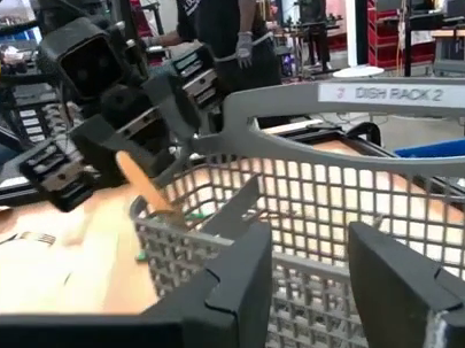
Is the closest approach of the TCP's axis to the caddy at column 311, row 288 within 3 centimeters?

nope

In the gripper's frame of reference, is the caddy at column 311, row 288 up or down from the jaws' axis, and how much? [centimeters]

The gripper should go 6.9 centimeters down.

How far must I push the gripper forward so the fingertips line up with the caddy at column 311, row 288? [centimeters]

The caddy at column 311, row 288 is 7.0 centimeters ahead.

